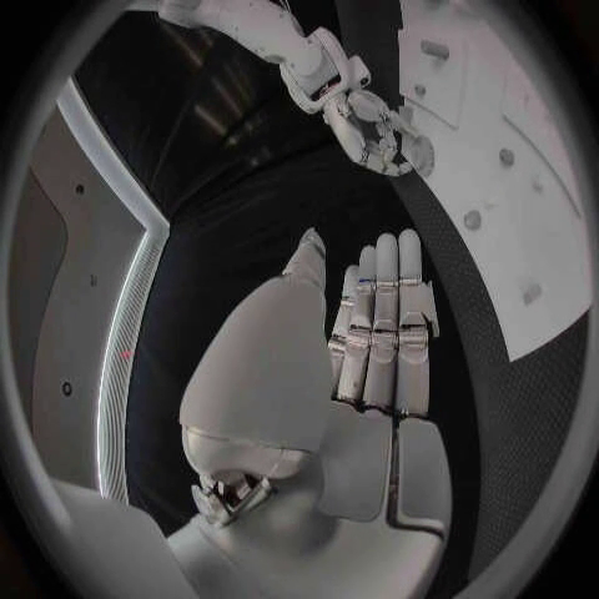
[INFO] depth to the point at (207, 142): 1049 millimeters
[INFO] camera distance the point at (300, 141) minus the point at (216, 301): 292 millimeters
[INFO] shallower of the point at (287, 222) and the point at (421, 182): the point at (421, 182)
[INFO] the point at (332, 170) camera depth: 1055 millimeters
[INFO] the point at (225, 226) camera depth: 1162 millimeters
